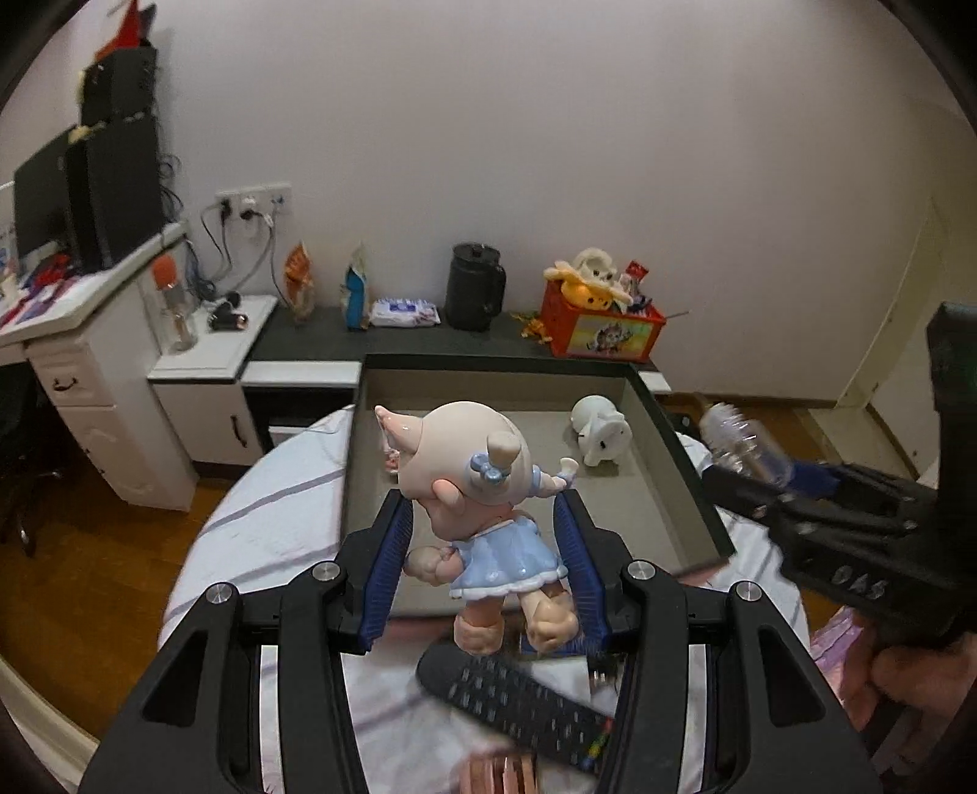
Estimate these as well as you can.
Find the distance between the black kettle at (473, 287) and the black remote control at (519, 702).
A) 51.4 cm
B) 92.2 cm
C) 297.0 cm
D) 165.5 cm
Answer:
B
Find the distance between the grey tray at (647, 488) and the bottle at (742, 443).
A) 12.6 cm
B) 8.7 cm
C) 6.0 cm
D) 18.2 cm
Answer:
D
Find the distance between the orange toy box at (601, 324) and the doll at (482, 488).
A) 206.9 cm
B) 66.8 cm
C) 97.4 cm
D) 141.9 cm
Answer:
C
